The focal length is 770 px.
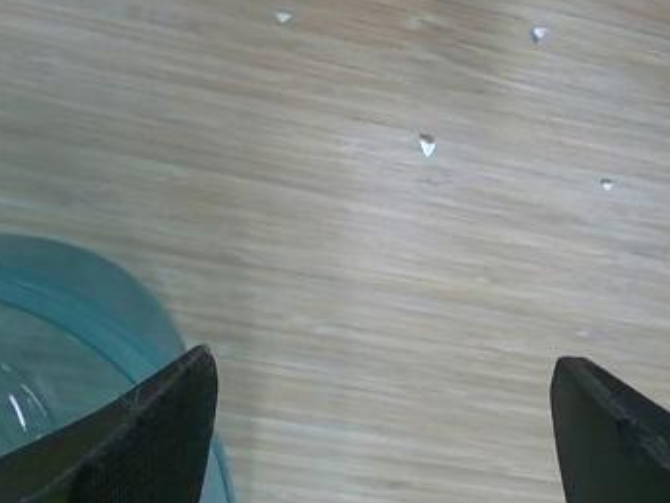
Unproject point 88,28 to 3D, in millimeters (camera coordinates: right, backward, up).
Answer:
(-77, -249, 70)

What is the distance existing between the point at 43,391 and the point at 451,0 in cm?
21.5

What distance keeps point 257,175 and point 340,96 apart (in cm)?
4.1

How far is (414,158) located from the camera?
26.3 cm

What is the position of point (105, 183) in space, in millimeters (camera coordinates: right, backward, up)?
(-78, -272, 23)

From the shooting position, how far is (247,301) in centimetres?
29.2

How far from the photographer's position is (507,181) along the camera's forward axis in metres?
0.265

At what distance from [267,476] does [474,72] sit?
0.626 feet

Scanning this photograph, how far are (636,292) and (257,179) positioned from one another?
14.8cm

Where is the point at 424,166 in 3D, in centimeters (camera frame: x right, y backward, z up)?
(3.1, -26.4, 3.0)

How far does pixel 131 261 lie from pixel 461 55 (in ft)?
0.454

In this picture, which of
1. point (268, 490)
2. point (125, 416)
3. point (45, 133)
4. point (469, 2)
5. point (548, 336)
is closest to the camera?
point (125, 416)

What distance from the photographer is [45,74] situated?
0.256 m

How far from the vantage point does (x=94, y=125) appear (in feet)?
0.863

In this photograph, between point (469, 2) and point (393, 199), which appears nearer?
point (469, 2)

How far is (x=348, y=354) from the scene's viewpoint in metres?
0.300

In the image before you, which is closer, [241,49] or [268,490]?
[241,49]

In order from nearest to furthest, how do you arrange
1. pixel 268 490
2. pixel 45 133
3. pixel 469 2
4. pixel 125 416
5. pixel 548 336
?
pixel 125 416 < pixel 469 2 < pixel 45 133 < pixel 548 336 < pixel 268 490

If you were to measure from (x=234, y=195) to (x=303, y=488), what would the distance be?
139mm

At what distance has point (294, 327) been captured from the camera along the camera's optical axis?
29.6 cm

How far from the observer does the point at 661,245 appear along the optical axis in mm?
274

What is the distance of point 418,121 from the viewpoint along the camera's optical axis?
0.257 meters
